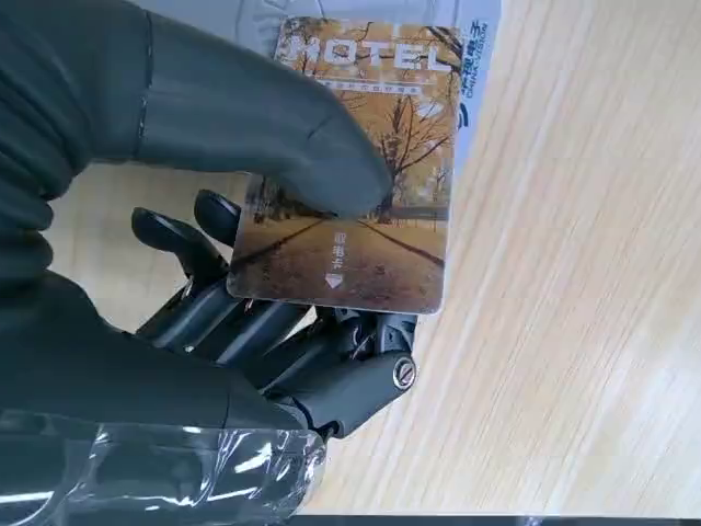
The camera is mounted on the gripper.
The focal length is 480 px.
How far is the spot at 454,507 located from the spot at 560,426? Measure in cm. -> That's roughly 7.7 cm.
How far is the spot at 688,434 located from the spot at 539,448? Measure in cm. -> That's roughly 12.1 cm.
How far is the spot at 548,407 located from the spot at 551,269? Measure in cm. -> That's roughly 8.4 cm.
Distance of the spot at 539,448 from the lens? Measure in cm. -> It's roughly 26.6 cm from the lens.
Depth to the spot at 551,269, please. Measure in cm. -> The spot at 551,269 sits about 22.6 cm away.
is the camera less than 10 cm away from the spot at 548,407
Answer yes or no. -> no
